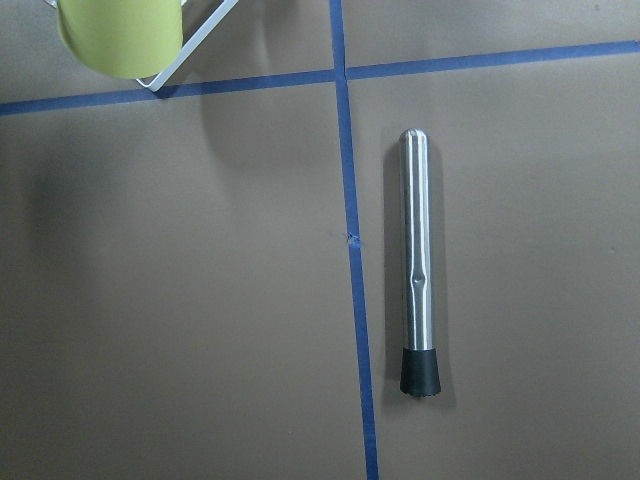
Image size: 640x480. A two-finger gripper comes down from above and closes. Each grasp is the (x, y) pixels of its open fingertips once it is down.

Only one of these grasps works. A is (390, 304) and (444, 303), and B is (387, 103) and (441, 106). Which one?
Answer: A

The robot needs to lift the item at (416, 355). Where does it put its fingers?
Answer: [[387, 259], [444, 259]]

